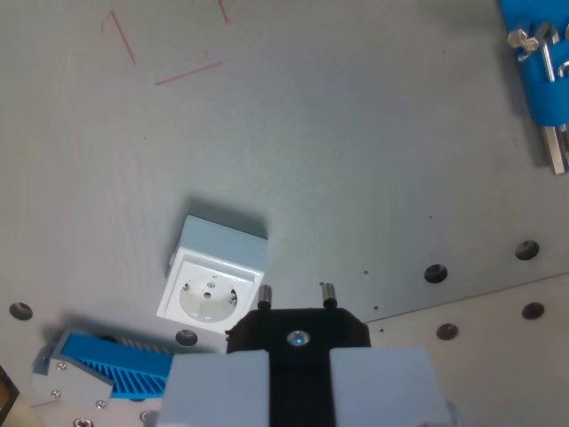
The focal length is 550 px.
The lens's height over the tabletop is 35.1 centimeters.
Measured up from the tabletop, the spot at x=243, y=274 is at 4.6 centimeters.
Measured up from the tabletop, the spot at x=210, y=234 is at 1.8 centimeters.
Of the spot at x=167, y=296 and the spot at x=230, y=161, the spot at x=167, y=296 is higher.
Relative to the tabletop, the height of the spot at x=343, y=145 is 0.0 centimeters.
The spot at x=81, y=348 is 2.3 centimeters above the tabletop.
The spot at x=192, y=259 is 4.6 centimeters above the tabletop.
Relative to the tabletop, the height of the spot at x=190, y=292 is 3.8 centimeters.
